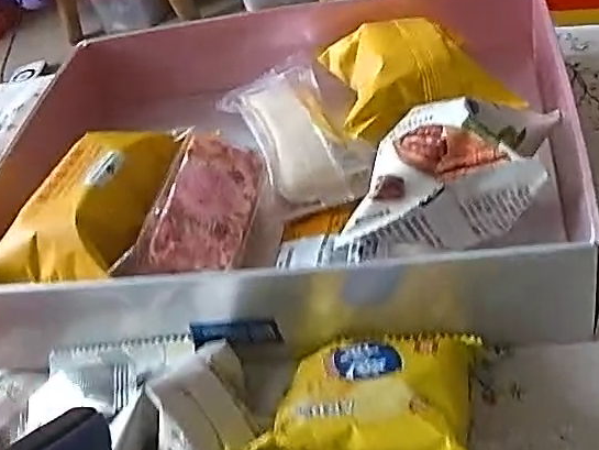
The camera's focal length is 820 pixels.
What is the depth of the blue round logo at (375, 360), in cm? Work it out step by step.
Actual size ≈ 2.3 cm
Edges: (332, 360), (401, 360)
Size in the image = 401 − 332 = 69 px
Depth = focal length × actual size ÷ size in the image = 820 × 2.3 ÷ 69 = 27.3 cm
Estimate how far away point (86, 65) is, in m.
0.43
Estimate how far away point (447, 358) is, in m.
0.25
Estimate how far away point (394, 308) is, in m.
0.27
